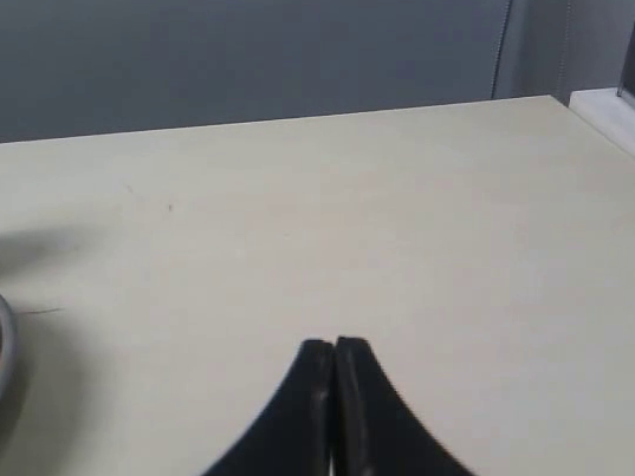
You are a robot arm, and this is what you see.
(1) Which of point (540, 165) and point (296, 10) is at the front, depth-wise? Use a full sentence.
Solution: Of point (540, 165) and point (296, 10), the lower depth value goes to point (540, 165).
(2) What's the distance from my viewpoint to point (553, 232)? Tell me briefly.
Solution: The depth at point (553, 232) is 0.465 meters.
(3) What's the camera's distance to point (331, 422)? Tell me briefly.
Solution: The distance from the camera to point (331, 422) is 0.090 meters.
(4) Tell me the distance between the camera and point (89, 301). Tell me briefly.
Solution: The camera sees point (89, 301) at a depth of 0.423 meters.
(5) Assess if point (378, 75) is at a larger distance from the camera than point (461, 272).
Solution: yes
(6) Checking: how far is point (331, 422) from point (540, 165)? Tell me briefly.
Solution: From point (331, 422) to point (540, 165) it is 0.520 meters.
